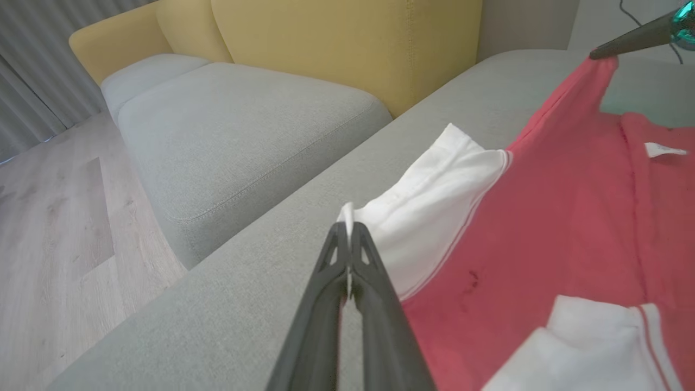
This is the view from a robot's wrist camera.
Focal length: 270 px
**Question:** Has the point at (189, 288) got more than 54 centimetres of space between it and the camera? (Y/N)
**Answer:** N

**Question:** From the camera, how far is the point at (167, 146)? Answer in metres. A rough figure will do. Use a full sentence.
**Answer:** Relative to the camera, the point at (167, 146) sits at a depth of 0.64 metres.

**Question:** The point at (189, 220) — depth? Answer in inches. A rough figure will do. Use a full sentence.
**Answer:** The estimated depth of the point at (189, 220) from the camera is 18 inches.

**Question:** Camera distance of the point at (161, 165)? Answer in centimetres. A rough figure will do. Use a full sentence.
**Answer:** The distance from the camera to the point at (161, 165) is 59 centimetres.

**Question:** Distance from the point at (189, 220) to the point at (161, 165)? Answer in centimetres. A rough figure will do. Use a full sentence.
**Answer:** As the crow flies, the point at (161, 165) to the point at (189, 220) is 21 centimetres.

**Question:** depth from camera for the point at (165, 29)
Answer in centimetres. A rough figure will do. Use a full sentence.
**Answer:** Looking through the camera, the point at (165, 29) is about 197 centimetres away.

